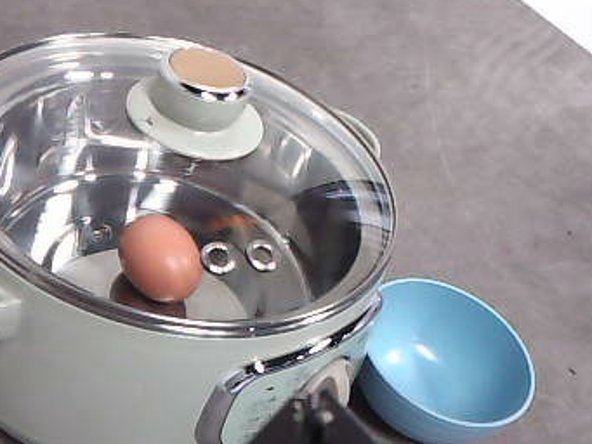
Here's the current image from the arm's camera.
(1) Tell me the distance from the camera to the brown egg at (157,248).
(A) 0.439 m (B) 0.129 m (C) 0.292 m (D) 0.194 m
Solution: (A) 0.439 m
(2) I'm curious how wide the brown egg at (157,248) is.
(A) 0.020 m (B) 0.013 m (C) 0.033 m (D) 0.052 m
Solution: (D) 0.052 m
